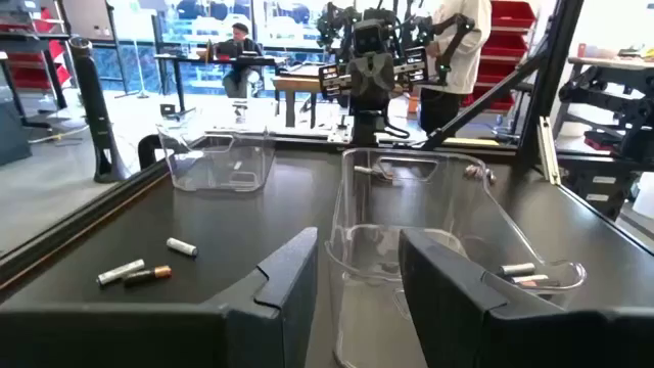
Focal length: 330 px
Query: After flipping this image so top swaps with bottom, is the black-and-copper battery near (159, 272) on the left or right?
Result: left
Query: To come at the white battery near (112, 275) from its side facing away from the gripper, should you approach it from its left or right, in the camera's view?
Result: left
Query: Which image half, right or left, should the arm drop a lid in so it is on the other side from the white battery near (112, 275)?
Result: right
